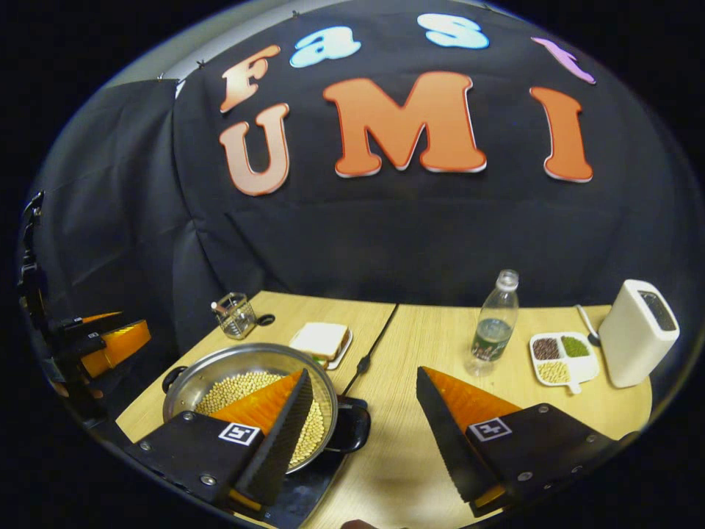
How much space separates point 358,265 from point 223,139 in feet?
2.011

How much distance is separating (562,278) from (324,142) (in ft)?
2.448

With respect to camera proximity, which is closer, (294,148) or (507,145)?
(507,145)

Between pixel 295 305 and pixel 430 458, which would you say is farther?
pixel 295 305

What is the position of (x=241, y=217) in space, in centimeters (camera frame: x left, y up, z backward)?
(35.4, 18.0, -70.7)

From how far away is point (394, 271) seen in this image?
0.652 meters

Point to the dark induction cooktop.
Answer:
(300, 488)

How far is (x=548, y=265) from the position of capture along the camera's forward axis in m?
0.489

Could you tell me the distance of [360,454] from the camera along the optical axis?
286 millimetres

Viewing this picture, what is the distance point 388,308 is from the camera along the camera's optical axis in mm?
672

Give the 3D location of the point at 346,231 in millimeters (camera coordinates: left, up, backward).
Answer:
(14, 101, -630)

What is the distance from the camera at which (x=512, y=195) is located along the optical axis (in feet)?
1.465

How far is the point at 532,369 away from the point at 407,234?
474mm

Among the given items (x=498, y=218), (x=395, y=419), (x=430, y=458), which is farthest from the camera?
(x=498, y=218)

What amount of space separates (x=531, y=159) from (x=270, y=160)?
646 millimetres

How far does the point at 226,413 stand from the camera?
82 millimetres

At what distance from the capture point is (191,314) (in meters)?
0.845

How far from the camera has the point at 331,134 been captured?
19.75 inches
